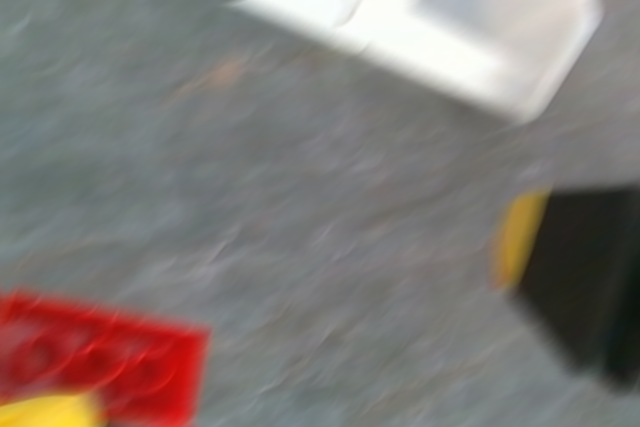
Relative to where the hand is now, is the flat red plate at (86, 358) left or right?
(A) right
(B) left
B

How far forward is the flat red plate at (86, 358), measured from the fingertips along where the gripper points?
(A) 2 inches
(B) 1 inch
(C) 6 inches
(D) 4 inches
D

